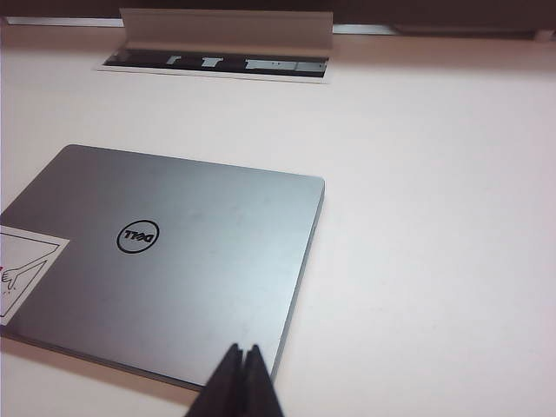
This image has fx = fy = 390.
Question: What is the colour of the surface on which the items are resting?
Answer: The items are resting on a plain white surface.

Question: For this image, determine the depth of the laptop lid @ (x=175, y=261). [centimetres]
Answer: Approx. 35.9 centimeters.

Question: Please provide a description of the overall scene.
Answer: A closed grey Dell laptop lies at an angle on a white tabletop, with a white sticker bearing a drawing near its left edge. Behind it, a flap stands open over a dark recess in the table. The dark tip of the gripper is visible at the bottom of the view.

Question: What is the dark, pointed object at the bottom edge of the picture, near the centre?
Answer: The tip of the gripper.

